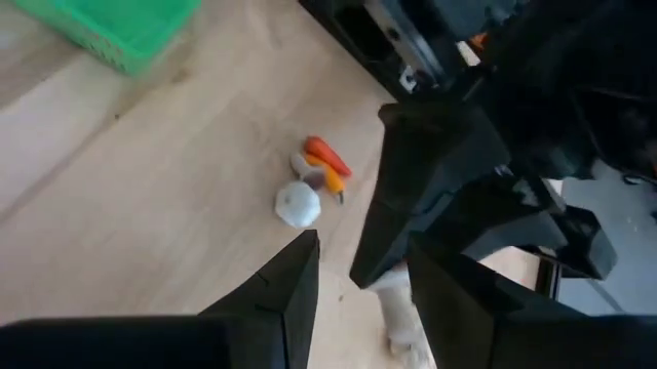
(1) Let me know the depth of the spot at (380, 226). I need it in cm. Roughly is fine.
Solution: 14 cm.
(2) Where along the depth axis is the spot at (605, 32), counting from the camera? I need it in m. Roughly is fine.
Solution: 0.12 m.
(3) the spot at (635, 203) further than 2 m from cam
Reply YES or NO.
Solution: YES.
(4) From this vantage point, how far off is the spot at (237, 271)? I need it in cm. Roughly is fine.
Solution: 25 cm.
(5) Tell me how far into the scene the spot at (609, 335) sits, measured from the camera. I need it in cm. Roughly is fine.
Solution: 4 cm.
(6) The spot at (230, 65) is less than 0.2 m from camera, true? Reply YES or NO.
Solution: NO.
